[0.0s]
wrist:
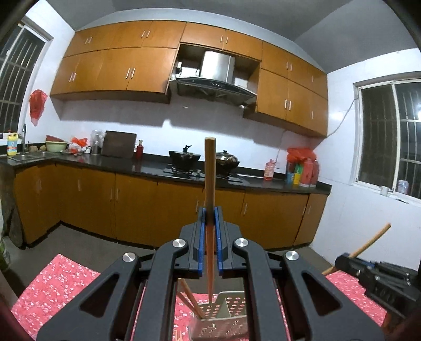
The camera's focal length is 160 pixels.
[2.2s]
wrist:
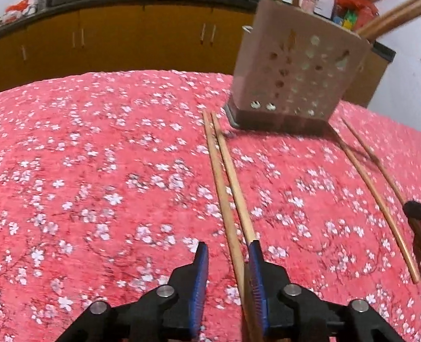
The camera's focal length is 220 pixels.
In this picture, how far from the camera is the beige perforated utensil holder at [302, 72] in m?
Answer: 0.2 meters
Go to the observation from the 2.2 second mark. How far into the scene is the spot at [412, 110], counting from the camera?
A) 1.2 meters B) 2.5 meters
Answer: A
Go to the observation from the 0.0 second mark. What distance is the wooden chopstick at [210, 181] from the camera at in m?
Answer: 0.1 meters
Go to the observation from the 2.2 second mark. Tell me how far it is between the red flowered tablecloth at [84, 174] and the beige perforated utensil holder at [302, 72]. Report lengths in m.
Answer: 0.2 meters
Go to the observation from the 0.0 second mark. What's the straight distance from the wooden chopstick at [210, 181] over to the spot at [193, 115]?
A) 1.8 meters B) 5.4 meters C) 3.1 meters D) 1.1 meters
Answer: A
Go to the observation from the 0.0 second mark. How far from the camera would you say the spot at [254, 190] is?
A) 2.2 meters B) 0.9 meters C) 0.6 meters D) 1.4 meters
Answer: D
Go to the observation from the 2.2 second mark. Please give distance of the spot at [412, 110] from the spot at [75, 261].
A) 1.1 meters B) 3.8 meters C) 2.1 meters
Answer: C
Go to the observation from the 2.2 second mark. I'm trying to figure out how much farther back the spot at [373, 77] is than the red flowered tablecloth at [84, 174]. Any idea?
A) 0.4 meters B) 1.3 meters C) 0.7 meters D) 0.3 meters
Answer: B
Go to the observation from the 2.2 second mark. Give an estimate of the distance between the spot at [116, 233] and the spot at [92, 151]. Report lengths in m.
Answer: 0.1 meters
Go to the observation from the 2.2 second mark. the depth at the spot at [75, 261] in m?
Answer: 0.1 meters
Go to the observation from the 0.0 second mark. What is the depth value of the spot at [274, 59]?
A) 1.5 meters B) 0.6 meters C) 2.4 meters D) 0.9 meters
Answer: A
